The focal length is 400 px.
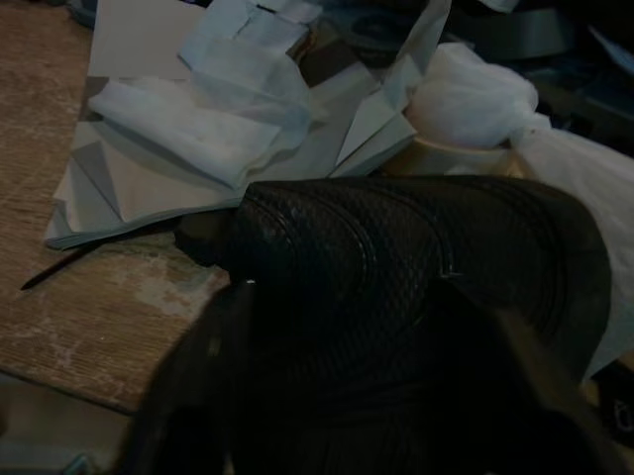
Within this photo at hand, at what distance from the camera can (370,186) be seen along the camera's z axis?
0.392ft

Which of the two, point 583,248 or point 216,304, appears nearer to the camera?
point 216,304

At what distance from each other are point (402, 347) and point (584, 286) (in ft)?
0.240

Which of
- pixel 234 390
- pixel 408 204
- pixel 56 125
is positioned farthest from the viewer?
pixel 56 125

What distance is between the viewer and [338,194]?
11.5 cm

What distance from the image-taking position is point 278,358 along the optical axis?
0.339ft

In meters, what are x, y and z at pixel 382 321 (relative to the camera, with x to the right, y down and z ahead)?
(0.016, 0.022, 0.101)

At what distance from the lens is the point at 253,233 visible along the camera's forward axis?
4.24 inches

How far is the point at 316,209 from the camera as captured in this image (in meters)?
0.109

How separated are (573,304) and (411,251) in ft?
0.205

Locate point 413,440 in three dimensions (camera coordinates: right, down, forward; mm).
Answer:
(24, 52, 100)

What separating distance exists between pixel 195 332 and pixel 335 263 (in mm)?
38

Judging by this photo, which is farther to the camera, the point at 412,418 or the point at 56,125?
the point at 56,125

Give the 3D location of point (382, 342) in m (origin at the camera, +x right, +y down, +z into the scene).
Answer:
(0.016, 0.028, 0.100)

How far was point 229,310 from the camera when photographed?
92 millimetres

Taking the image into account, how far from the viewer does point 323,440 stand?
0.101m

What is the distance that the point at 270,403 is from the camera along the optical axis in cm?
10.3

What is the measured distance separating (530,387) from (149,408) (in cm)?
6.4

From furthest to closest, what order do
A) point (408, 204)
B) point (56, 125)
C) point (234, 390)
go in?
1. point (56, 125)
2. point (408, 204)
3. point (234, 390)

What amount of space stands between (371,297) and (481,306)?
2.6cm

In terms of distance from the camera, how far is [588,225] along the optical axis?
0.448ft

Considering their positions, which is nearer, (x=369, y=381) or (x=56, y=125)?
(x=369, y=381)

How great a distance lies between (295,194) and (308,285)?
2.7 cm
